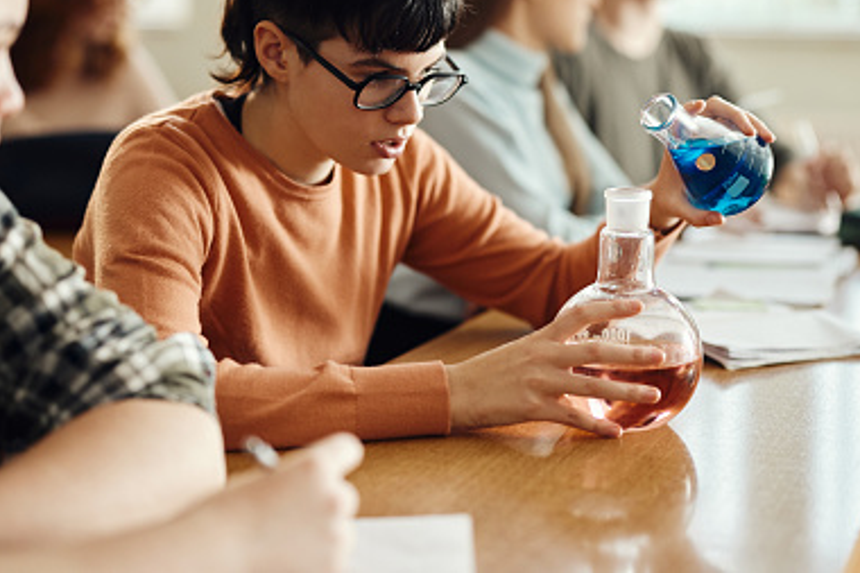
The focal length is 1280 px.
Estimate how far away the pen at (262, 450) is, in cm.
77.6
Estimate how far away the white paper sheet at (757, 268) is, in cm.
190.1
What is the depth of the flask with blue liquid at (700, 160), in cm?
134.1
